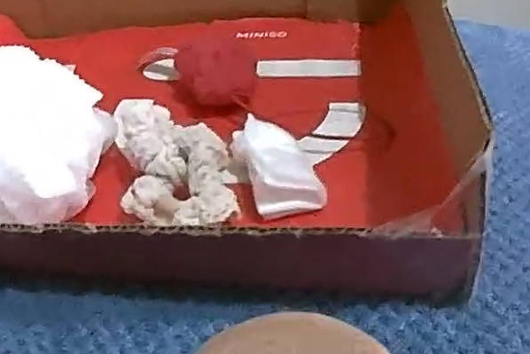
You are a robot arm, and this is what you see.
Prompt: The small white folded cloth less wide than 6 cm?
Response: Yep.

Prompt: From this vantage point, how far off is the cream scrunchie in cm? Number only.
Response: 21.4

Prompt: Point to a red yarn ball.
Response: (216,74)

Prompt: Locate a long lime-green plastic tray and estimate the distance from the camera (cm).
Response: No long lime-green plastic tray in view.

